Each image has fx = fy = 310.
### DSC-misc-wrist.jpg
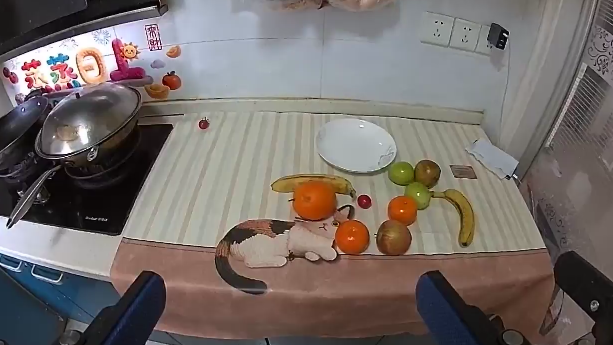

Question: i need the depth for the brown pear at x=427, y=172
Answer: Approx. 26 in.

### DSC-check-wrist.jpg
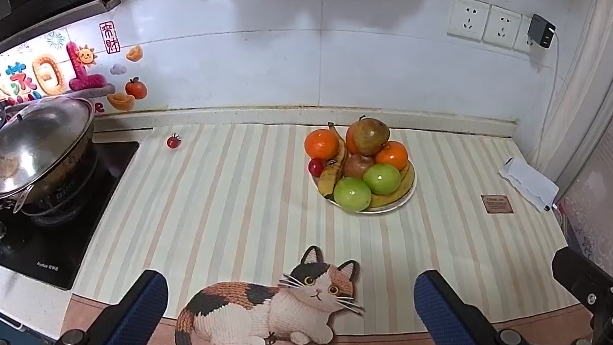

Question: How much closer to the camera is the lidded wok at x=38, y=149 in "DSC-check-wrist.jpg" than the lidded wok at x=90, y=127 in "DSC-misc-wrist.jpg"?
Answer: 7 in.

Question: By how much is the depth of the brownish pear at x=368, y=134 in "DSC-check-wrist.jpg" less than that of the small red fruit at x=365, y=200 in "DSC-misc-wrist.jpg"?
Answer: 6 in.

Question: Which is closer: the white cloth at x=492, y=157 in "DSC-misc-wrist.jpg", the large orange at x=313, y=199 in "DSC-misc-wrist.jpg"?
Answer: The large orange.

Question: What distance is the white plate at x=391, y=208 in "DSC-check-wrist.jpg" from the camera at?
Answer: Approx. 20 in.

